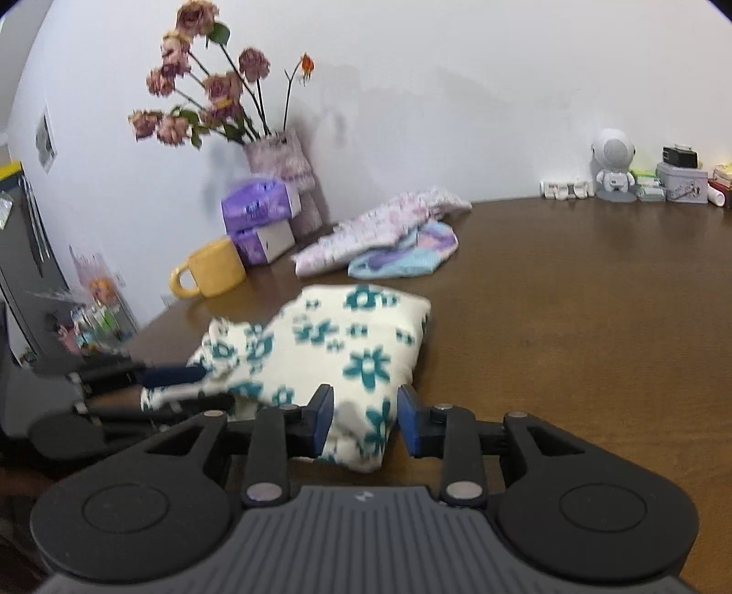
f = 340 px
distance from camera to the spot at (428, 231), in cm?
Close to 49.4 centimeters.
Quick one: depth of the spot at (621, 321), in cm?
About 23.2 centimeters from the camera.
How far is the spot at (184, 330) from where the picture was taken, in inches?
Roughly 18.8 inches.
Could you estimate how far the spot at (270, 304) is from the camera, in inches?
Roughly 18.2 inches from the viewpoint.
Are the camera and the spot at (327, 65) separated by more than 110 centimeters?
No
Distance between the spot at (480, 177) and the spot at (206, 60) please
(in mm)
Close to 754 millimeters.
